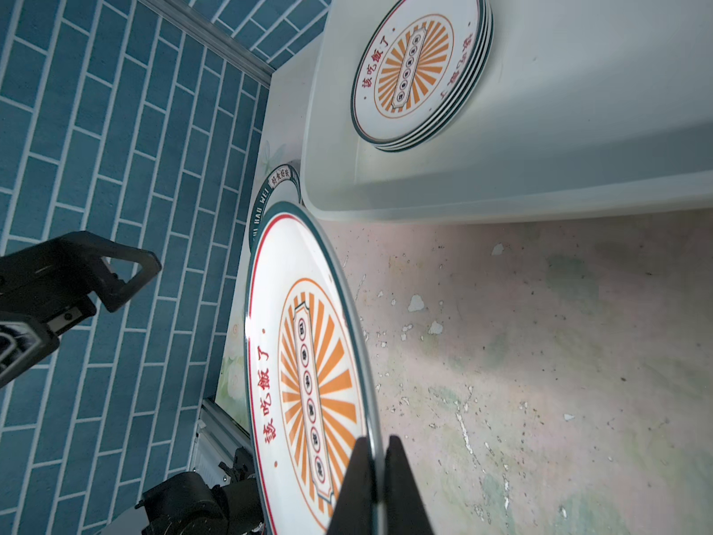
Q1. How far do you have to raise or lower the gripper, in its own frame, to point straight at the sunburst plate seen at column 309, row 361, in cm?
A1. 2.3 centimetres down.

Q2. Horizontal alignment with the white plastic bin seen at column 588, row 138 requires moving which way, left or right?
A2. Right.

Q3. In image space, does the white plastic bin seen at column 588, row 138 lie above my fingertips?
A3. Yes.

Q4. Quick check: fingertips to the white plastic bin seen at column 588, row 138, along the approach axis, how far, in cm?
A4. 19.5 centimetres.

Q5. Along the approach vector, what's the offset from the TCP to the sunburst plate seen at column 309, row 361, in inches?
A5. 2.6 inches.

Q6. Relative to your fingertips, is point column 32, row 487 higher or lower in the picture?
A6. Lower.

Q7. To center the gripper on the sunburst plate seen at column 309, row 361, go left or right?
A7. Left.

